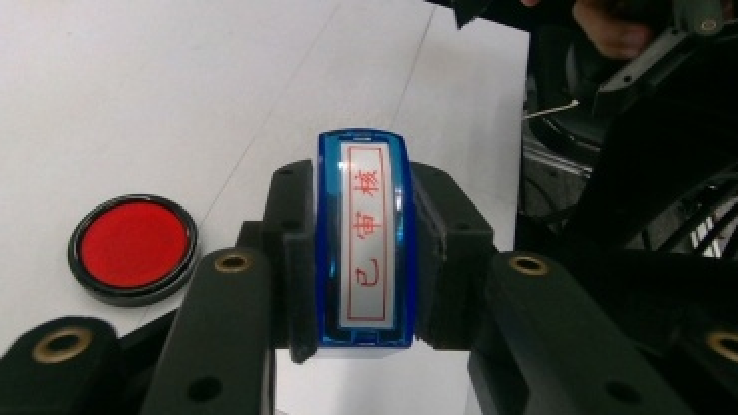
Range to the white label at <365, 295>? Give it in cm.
I'd say 10.0 centimeters.
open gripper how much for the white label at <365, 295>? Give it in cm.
About 1.1 centimeters across.
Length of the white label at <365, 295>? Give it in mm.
It's about 44 millimeters long.
